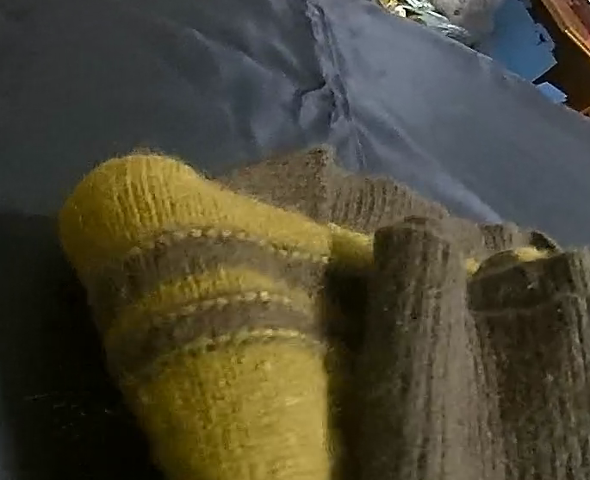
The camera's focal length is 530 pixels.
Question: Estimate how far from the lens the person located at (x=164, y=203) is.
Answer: There isn't a person in this view.

